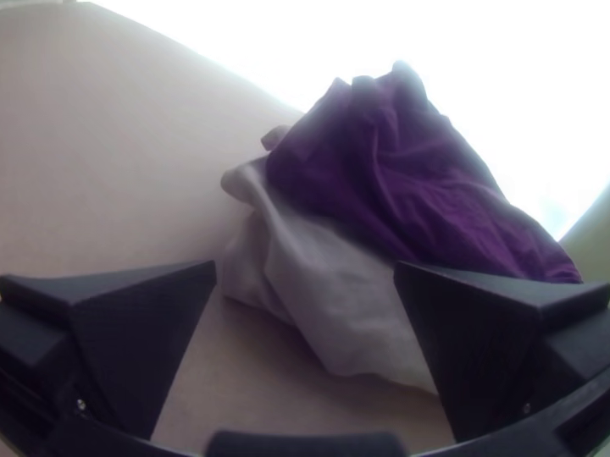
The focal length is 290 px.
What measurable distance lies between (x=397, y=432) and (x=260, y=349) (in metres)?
0.120

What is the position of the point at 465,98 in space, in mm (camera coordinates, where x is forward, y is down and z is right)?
(525, -278, 358)

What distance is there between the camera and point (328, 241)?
17.8 cm

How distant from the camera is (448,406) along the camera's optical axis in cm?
6.9

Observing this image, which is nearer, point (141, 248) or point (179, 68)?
point (141, 248)

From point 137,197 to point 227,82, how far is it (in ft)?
1.103

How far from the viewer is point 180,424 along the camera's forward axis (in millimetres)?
117

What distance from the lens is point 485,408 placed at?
5.3 cm

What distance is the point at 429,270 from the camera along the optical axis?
82 mm

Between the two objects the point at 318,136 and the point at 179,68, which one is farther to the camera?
the point at 179,68

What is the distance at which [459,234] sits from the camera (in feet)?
0.587

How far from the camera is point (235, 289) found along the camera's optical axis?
0.185m

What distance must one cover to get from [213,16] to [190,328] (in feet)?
2.599

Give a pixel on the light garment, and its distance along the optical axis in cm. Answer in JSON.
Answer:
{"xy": [332, 288], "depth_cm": 16.7}

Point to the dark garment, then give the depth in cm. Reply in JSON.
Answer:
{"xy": [401, 182], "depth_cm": 19.7}

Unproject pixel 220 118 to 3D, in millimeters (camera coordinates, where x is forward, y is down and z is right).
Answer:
(349, -142, -111)

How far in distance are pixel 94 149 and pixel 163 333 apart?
0.223m

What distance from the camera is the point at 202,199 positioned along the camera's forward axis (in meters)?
0.238
